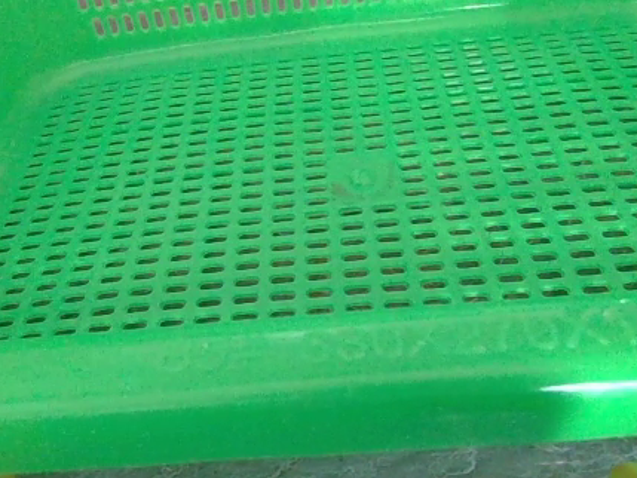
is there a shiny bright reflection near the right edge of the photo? yes, there is
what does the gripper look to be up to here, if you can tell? unclear, maybe approaching a container
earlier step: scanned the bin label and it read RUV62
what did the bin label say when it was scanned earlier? the bin label read RUV62.
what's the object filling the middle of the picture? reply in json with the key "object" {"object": "green plastic basket"}
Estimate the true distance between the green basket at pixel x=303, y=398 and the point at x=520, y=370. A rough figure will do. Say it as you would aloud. Thirty-one millimetres
